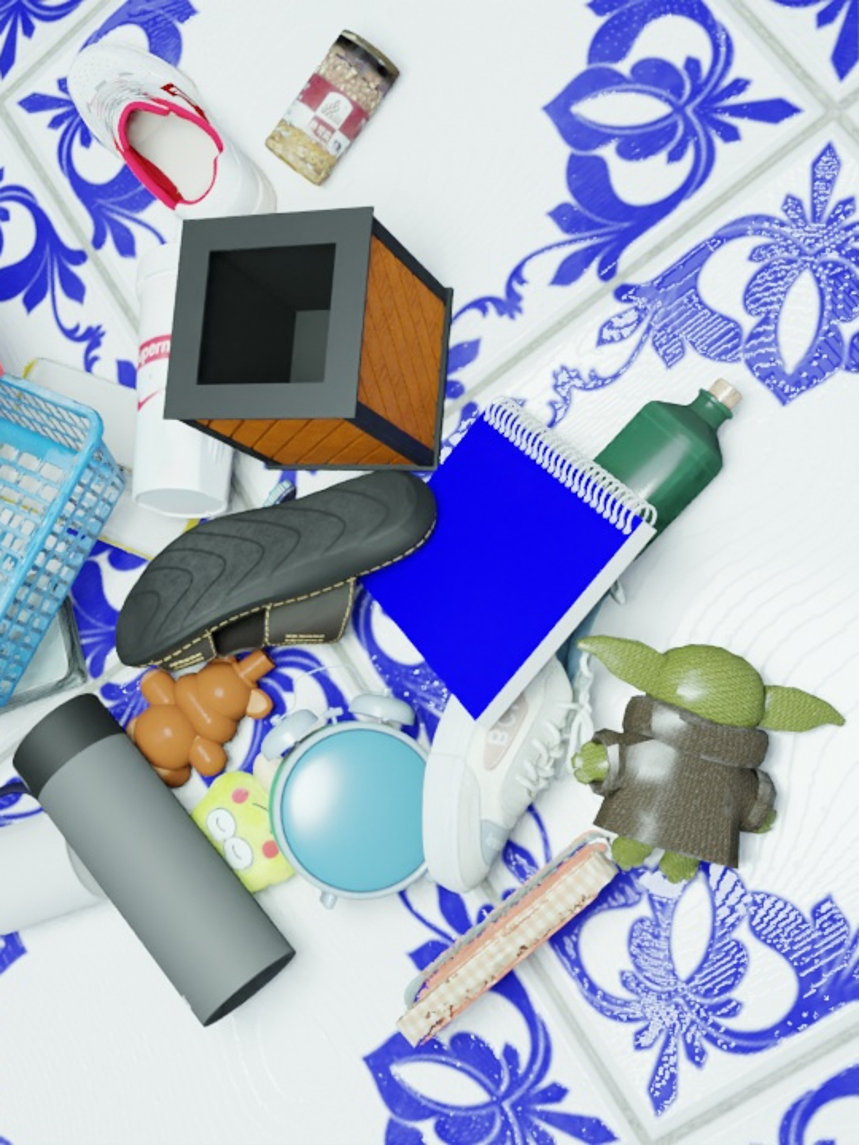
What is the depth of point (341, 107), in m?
1.097
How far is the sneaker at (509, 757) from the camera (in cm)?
97.1
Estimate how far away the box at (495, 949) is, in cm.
97.8
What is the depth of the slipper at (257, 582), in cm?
107.7
